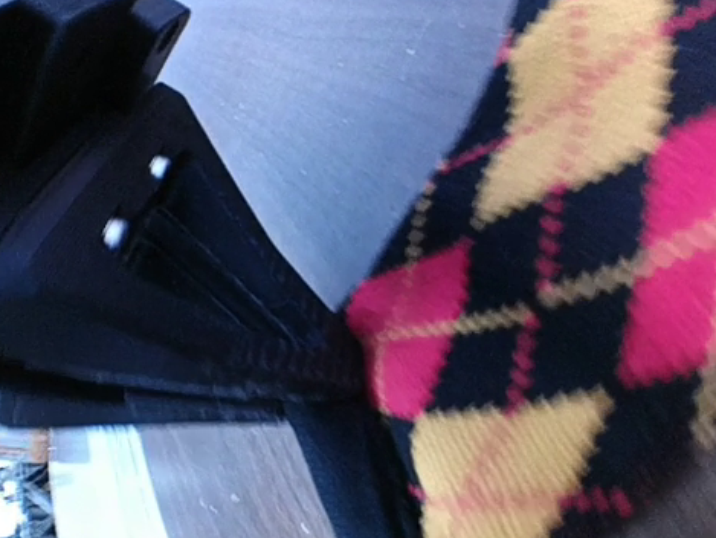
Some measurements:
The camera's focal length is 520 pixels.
[INFO] depth of the point at (x=515, y=413): 8.2 centimetres
[INFO] lens-to-point at (x=136, y=109) distance: 9.6 centimetres
[INFO] estimated depth of the point at (x=499, y=81): 10.0 centimetres
[INFO] measured depth of the point at (x=454, y=318): 9.7 centimetres
[INFO] d(the point at (x=332, y=514), the point at (x=499, y=81)): 10.0 centimetres
